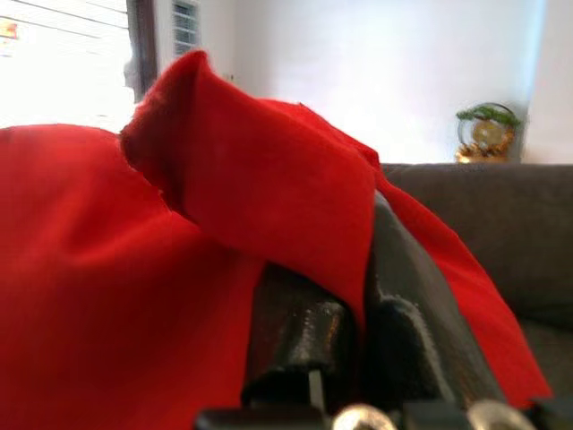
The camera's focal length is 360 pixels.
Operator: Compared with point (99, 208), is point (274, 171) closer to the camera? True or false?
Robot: true
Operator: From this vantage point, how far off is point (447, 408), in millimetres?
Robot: 59 mm
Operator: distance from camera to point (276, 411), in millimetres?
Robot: 56 mm
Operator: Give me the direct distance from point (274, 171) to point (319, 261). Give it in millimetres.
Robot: 17 mm
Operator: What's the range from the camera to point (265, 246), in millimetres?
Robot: 60 mm
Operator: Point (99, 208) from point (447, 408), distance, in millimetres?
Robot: 96 mm
